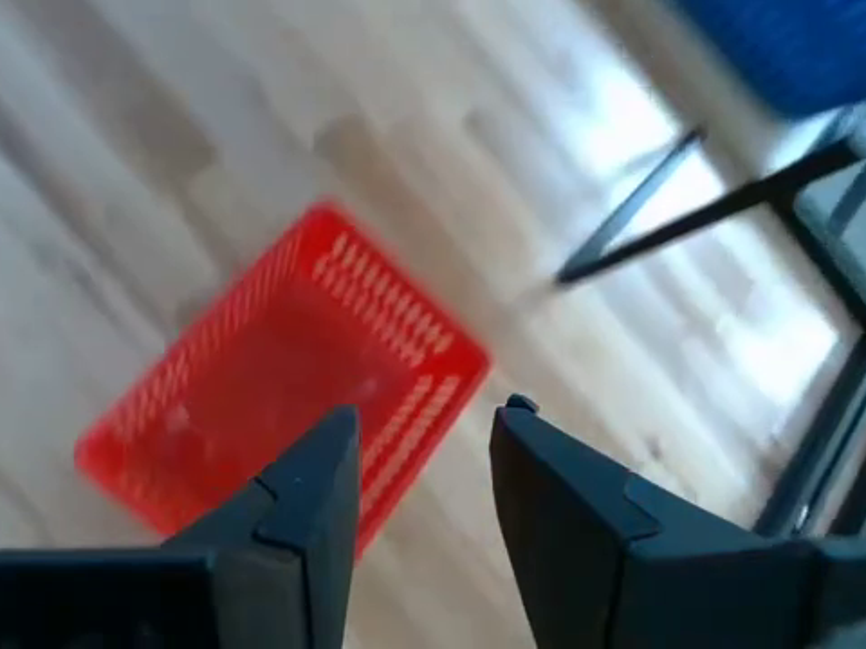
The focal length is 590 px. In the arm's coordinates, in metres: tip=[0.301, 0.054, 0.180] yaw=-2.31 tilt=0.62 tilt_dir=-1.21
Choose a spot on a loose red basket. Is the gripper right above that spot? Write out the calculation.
Loose red basket: at (273, 390)
Spot straight below the gripper: (273, 431)
Gap right in the image ≈ -0.001 m
Gap up in the image ≈ 0.021 m
Image right, in the arm's axes = (cos(yaw), sin(yaw)) = (cos(-2.31), sin(-2.31)) = (-0.674, -0.739)
Image up, in the arm's axes = (-sin(yaw), cos(yaw)) = (0.739, -0.674)
Move = gap right * image right + gap up * image up = -0.001 * (-0.674, -0.739) + 0.021 * (0.739, -0.674) = (0.016, -0.013) m
Target = tip + move = (0.301, 0.054) + (0.016, -0.013) = (0.317, 0.041) m
Length of the move = sqrt(0.016^2 + (-0.013)^2) = 0.021 m
Lined up (within 0.02 m)? 0.021 >= 0.02, so no
